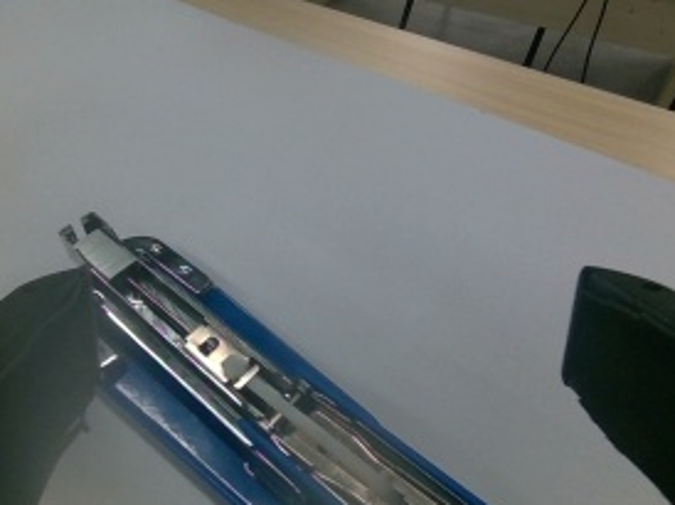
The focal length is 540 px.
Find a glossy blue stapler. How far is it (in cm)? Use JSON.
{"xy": [291, 454], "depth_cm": 14.1}
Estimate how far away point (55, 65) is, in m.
0.36
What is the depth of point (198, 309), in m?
0.18
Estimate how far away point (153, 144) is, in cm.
29.3
